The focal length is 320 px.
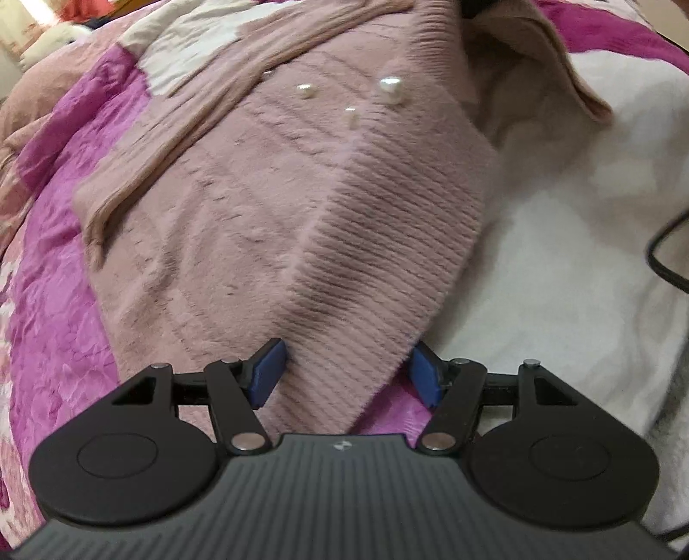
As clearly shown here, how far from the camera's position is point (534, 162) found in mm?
159

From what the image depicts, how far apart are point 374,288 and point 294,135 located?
13.5 cm

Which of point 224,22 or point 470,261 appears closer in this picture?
point 470,261

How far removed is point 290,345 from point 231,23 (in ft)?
1.895

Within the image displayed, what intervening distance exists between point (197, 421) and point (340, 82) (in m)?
0.241

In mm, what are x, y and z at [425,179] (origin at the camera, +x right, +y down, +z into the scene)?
(32, -36, 121)

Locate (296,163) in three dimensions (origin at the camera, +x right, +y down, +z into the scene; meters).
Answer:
(-0.030, -0.066, 0.193)

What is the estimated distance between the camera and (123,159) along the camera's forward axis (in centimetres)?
26.3

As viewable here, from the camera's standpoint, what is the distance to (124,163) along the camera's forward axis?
25.4 centimetres

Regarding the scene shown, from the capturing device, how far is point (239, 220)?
0.186 meters

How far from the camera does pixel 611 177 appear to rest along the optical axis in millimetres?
135

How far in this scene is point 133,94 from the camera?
431 millimetres

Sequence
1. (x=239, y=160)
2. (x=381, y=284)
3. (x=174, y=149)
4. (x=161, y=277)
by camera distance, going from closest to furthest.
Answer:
(x=381, y=284), (x=161, y=277), (x=239, y=160), (x=174, y=149)

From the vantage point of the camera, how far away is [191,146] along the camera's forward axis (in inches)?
9.45

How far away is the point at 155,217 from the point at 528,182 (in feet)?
0.837

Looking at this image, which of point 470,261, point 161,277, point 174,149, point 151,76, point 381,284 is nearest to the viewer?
point 381,284

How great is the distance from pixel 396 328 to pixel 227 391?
6.7cm

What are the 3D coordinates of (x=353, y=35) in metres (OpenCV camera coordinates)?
(0.008, -0.214, 0.238)

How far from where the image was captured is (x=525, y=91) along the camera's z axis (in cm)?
17.2

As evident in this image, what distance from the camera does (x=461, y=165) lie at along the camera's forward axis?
12.6cm

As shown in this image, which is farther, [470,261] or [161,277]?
[161,277]

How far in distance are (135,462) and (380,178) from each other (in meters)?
0.117

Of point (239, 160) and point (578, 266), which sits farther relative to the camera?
point (239, 160)
